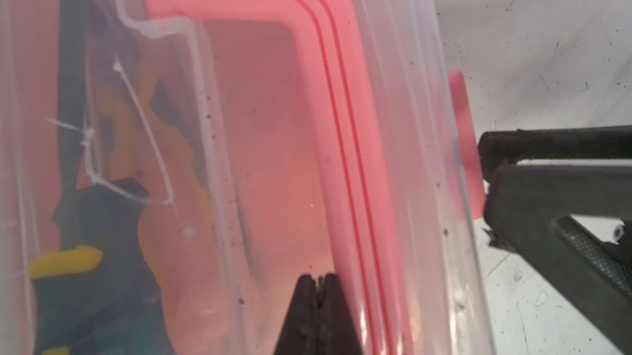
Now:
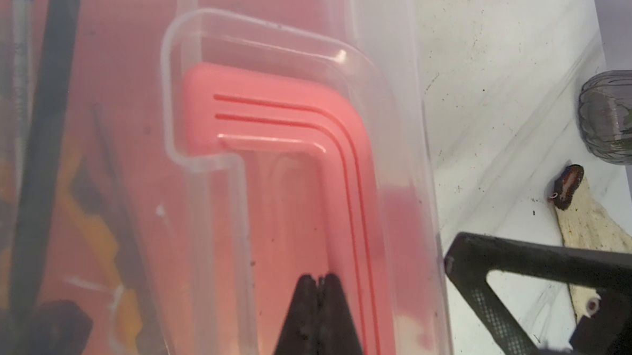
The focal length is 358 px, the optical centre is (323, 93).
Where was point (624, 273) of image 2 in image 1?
moved
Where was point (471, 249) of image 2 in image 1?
moved
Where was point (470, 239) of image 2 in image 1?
moved
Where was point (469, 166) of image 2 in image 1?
[602, 58]
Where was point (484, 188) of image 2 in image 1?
[626, 83]
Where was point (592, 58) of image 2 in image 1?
out of view
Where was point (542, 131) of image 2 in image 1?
out of view
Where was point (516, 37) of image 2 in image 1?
out of view
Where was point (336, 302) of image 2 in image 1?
on the gripper
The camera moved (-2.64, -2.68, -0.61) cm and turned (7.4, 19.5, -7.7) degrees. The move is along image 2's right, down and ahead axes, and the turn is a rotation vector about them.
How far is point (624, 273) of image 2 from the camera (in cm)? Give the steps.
Same point in image 1: it moved, so can't triangulate
Depth ≈ 13.2 cm
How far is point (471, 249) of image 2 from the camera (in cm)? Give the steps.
Same point in image 1: it moved, so can't triangulate
Depth ≈ 14.0 cm
